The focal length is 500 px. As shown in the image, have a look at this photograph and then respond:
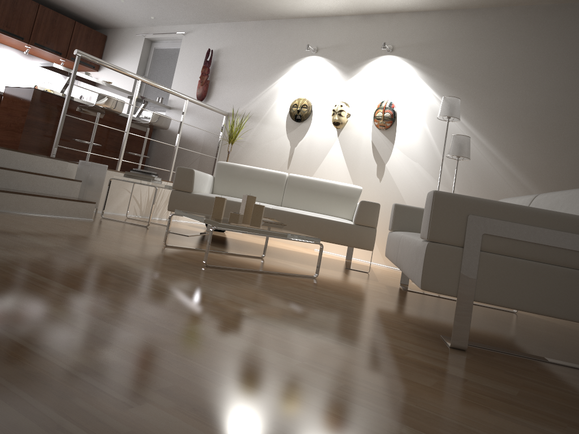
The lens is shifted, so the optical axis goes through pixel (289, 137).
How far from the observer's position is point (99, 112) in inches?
241

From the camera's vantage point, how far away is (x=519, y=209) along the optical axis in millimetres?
1907

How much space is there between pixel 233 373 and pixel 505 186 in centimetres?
412

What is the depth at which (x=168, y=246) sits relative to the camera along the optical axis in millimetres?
3306

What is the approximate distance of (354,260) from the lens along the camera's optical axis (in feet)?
16.7

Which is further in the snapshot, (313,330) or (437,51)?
(437,51)

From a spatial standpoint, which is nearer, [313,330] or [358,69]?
[313,330]

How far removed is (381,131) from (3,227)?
3774 millimetres

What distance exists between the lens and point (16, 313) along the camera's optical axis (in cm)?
129

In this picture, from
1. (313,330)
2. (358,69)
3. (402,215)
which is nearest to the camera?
(313,330)

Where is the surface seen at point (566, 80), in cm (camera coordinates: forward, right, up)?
(458, 257, 53)

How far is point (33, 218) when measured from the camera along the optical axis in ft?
11.4

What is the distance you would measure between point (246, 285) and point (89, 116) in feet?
15.4

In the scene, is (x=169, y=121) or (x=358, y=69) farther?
(x=169, y=121)

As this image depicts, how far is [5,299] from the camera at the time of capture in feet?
4.57

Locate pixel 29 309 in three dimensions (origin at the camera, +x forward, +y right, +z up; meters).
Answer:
(1.34, -0.70, -0.47)

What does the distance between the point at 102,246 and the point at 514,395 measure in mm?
2170

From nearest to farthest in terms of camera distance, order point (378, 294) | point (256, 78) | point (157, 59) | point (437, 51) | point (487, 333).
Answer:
point (487, 333)
point (378, 294)
point (437, 51)
point (256, 78)
point (157, 59)

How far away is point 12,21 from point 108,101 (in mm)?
2523

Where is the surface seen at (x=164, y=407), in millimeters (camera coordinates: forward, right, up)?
(907, -229, -495)

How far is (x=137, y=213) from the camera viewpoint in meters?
5.46

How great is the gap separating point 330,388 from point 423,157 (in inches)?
164

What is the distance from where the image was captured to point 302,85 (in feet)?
20.0
